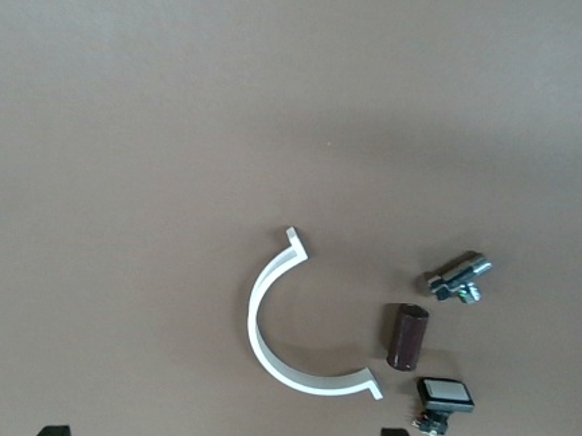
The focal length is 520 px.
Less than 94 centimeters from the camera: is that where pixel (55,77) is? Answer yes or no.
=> yes
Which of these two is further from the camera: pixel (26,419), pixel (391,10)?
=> The more distant is pixel (26,419).
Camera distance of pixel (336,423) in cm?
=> About 55.4 centimeters from the camera.
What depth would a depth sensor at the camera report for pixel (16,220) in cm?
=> That's 46.9 centimeters.
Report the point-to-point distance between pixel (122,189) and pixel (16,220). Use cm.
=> It comes to 10.6 centimeters.
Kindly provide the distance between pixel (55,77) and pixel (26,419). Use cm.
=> Straight line: 36.0 centimeters.
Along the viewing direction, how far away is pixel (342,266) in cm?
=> About 50.3 centimeters.
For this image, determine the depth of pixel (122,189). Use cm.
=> Around 46.8 centimeters.
